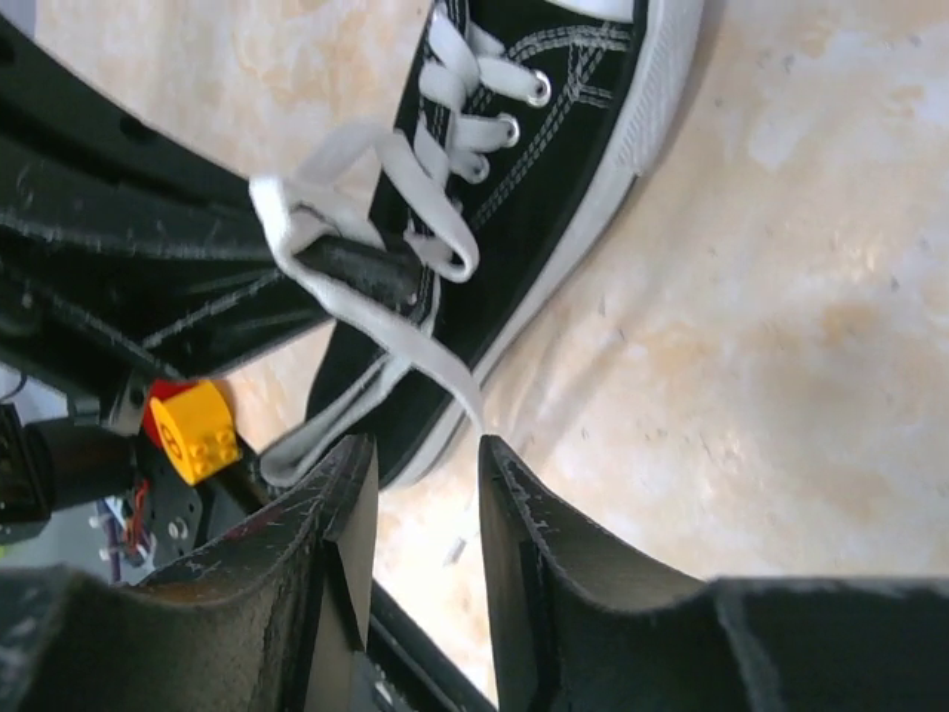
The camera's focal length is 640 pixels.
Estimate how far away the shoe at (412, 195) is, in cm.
20.4
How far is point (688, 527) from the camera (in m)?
0.213
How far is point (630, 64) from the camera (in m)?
0.176
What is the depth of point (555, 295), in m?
0.233
